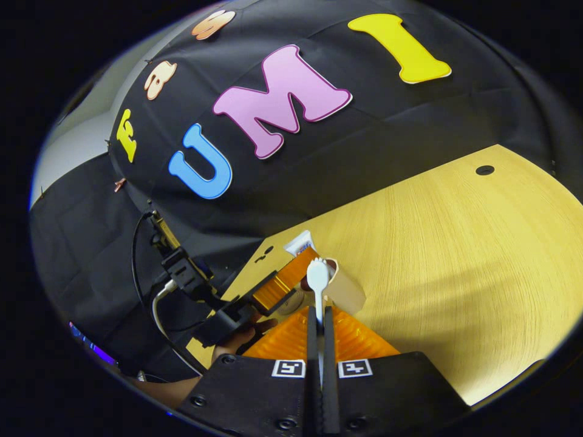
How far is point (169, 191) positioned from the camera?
0.860 metres

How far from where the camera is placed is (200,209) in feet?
2.857

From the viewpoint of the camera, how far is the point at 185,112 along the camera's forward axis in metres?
0.540

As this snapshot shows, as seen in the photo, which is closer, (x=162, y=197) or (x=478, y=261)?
(x=478, y=261)

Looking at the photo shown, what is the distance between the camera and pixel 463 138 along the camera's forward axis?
0.335m

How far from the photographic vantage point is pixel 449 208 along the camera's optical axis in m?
0.303

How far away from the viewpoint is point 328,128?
1.555 ft

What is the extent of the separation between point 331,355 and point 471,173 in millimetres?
519

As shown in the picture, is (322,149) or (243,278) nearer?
(322,149)

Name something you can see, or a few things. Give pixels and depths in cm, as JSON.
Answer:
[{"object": "toothbrush", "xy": [317, 285], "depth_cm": 13.8}, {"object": "cup", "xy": [344, 290], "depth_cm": 25.9}]

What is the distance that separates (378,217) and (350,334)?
1.409ft

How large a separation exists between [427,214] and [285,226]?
0.580 metres

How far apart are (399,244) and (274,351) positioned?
341mm

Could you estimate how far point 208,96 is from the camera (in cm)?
48.4

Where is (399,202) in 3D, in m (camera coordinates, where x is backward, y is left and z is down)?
(-0.455, -0.281, -0.050)

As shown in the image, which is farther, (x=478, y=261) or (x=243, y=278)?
(x=243, y=278)

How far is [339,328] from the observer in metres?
0.103

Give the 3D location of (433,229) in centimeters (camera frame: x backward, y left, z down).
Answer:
(-29.9, -26.7, 2.1)
